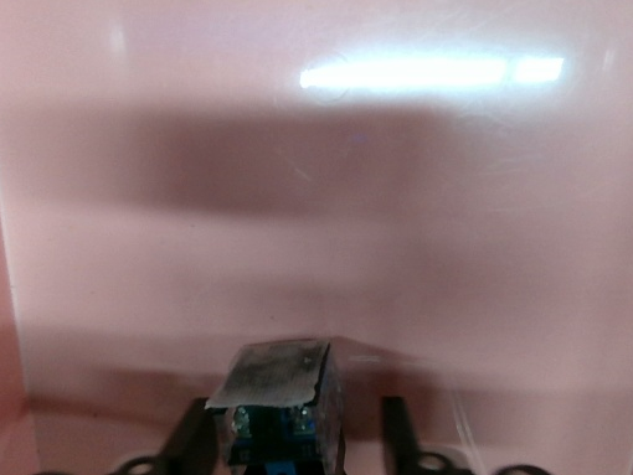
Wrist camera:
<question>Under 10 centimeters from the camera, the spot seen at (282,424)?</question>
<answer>No.</answer>
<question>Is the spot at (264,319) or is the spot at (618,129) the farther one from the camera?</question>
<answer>The spot at (264,319).</answer>
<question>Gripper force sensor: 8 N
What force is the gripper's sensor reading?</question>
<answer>8 N</answer>
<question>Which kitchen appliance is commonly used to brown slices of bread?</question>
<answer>A toaster</answer>
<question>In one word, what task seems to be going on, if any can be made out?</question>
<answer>Unclear</answer>
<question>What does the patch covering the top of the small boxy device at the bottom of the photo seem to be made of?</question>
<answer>Grey tape</answer>
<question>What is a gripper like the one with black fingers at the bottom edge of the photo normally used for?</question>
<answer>It is used to grasp and hold objects.</answer>
